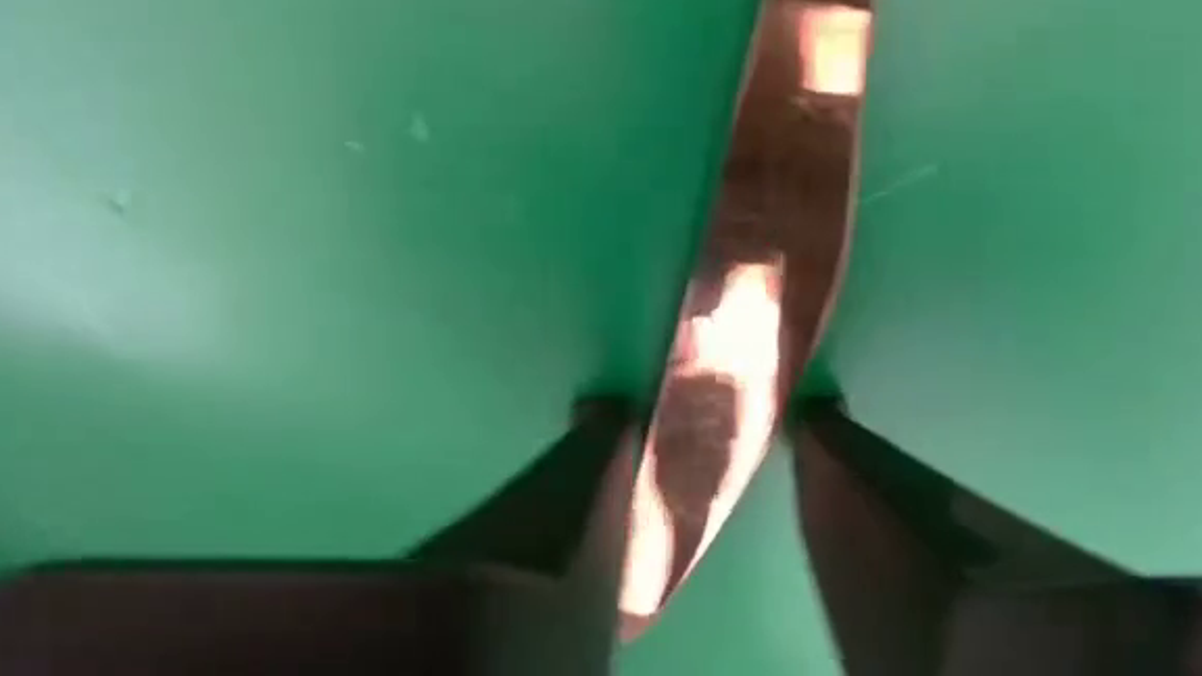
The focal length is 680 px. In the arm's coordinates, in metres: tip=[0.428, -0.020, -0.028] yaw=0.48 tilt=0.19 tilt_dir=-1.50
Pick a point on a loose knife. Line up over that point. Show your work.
Loose knife: pixel (754, 301)
Where the gripper would land: (716, 418)
Gap right in the image ≈ 0.004 m
Gap up in the image ≈ 0.025 m
Image right, in the arm's axes = (cos(yaw), sin(yaw)) = (cos(0.48), sin(0.48)) = (0.887, 0.462)
Image up, in the arm's axes = (-sin(yaw), cos(yaw)) = (-0.462, 0.887)
Move = gap right * image right + gap up * image up = 0.004 * (0.887, 0.462) + 0.025 * (-0.462, 0.887) = (-0.008, 0.024) m
Target = tip + move = (0.428, -0.020) + (-0.008, 0.024) = (0.420, 0.004) m
Length of the move = sqrt((-0.008)^2 + 0.024^2) = 0.025 m
Lined up already (within 0.02 m)? 0.025 >= 0.02, so no
